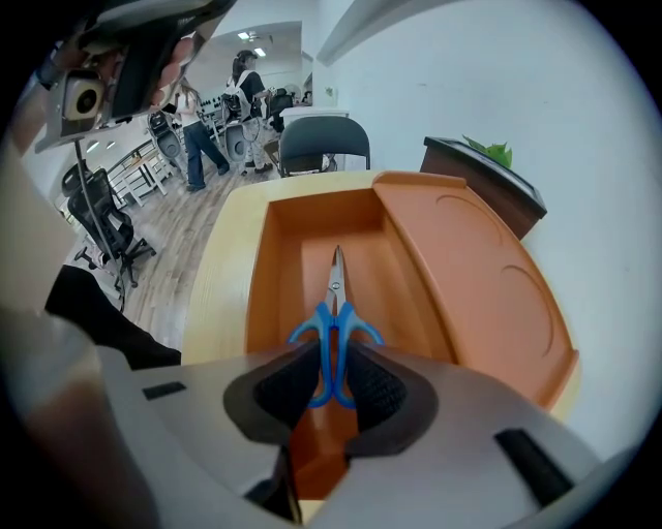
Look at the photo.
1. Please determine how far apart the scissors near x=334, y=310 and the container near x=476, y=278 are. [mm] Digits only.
116
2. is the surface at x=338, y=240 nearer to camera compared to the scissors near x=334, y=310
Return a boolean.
False
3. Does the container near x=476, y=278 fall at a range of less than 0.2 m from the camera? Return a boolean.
True
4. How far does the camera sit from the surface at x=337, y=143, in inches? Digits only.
26.4
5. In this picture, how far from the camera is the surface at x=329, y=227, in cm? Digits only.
19.7
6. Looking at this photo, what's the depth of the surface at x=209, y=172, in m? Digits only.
2.194
